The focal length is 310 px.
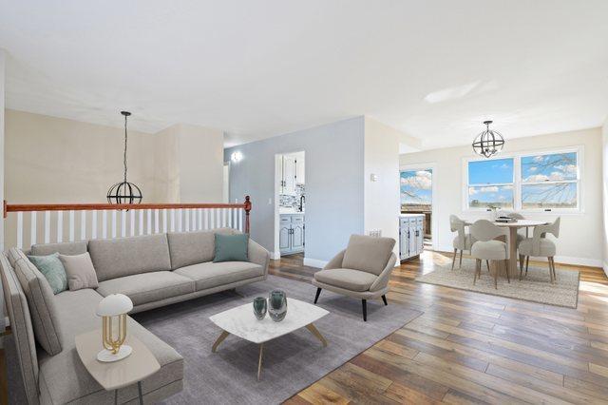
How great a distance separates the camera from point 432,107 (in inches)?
179

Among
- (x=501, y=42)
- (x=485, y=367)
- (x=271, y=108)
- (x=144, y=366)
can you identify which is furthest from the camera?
(x=271, y=108)

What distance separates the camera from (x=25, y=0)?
222 cm

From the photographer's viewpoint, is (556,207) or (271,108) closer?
(271,108)

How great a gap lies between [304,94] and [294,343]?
9.81 feet

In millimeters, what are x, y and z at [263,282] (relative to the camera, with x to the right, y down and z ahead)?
(-596, 1185, 4562)

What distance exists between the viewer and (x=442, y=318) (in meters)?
3.22

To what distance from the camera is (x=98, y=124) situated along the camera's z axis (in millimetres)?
5547

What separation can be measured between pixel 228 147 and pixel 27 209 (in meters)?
4.87

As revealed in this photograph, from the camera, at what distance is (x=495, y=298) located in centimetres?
387

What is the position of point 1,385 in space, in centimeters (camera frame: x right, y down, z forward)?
(-197, 119, 202)

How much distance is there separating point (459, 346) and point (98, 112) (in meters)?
5.73

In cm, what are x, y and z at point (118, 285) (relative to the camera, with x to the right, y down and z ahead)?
(-180, 80, 299)

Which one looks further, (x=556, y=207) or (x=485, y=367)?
(x=556, y=207)

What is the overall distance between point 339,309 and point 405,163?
585cm

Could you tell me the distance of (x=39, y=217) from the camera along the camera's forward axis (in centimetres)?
509

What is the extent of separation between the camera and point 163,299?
10.2 ft

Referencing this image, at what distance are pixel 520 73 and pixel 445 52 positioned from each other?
110 cm

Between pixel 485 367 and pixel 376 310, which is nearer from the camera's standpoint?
pixel 485 367

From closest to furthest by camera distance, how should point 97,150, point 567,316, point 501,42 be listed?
point 501,42
point 567,316
point 97,150

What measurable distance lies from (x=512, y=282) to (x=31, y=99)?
736 centimetres

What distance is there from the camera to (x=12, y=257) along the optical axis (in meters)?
2.31

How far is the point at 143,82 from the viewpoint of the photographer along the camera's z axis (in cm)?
368
